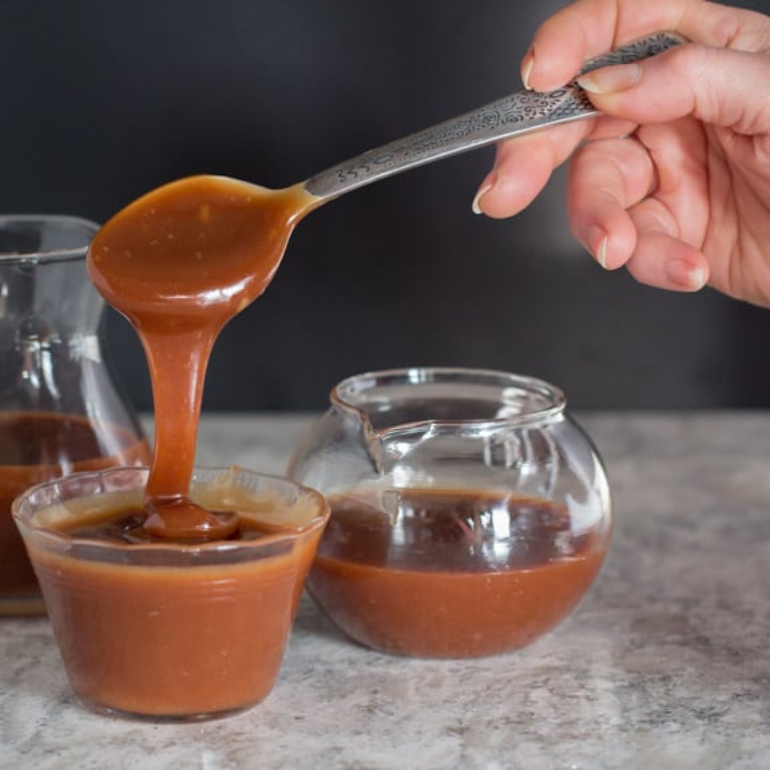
Is the distance from the camera to the silver spoon smaller than the distance from the camera to the point at [129, 43]? (Y/N)
Answer: Y
The point at [658, 534]: less than 1 metre from camera? (Y/N)
Answer: Y
hey which is further back, the point at [523, 443] or the point at [665, 496]
Answer in a sentence.
Answer: Measured from the camera, the farther of the point at [523, 443] and the point at [665, 496] is the point at [665, 496].
